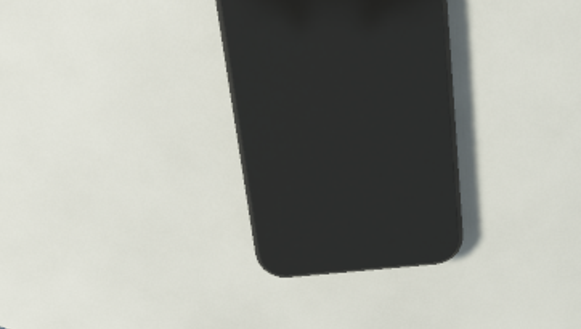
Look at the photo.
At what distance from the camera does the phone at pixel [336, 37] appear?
Roughly 26.0 centimeters

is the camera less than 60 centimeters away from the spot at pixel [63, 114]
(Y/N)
Y

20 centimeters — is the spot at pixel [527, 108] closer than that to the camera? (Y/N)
N

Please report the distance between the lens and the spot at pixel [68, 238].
Roughly 30.0 centimeters

